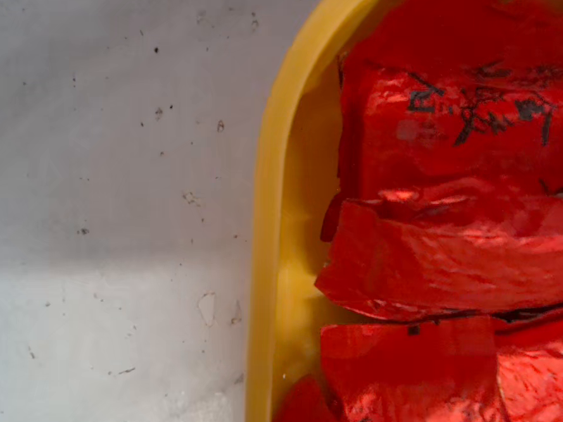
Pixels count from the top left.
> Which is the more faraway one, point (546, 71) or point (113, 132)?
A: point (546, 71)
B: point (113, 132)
B
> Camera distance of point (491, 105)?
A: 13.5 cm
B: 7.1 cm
A
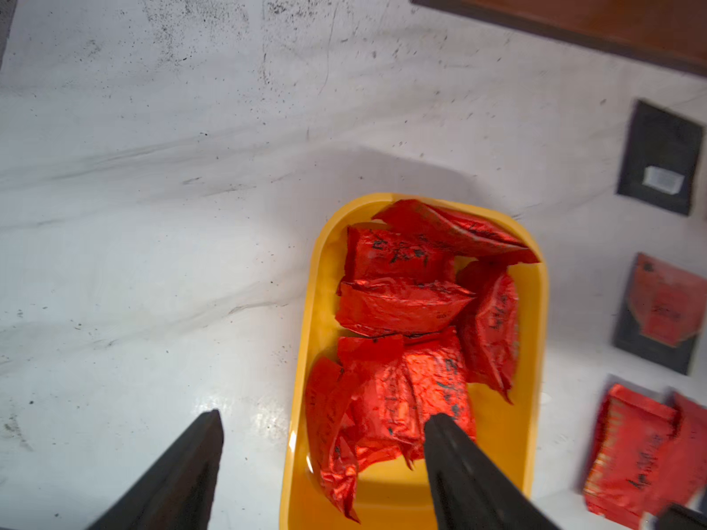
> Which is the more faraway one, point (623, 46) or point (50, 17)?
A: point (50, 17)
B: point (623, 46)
B
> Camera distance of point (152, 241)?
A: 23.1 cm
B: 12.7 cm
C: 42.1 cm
A
